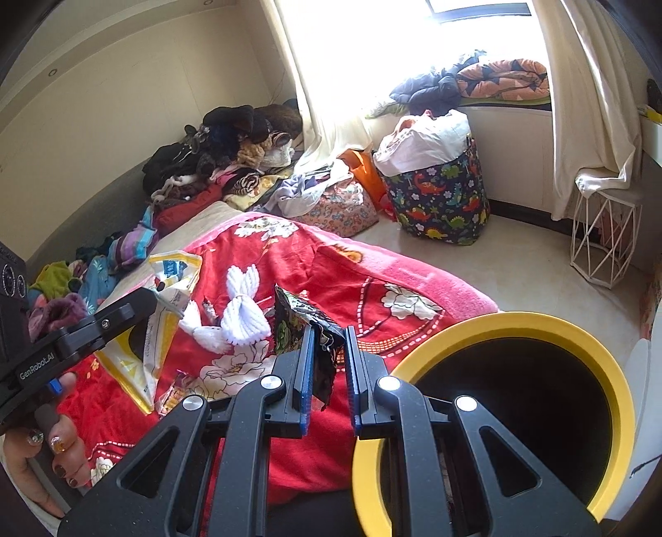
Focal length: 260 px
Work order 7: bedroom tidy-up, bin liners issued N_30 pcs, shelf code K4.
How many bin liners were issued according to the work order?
N_30 pcs
i need the depth for the dark wrapper at pixel (315, 331)
Use metres. Number only.
0.117
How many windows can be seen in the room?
There is one window in view.
What depth would a depth sensor at the camera report for point (413, 196)? Use metres. Number only.
1.103
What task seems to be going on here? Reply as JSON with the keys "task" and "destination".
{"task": "picking up litter from the bed", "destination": "bin with a yellow rim"}
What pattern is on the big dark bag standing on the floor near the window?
It has a colourful floral pattern on a dark background.
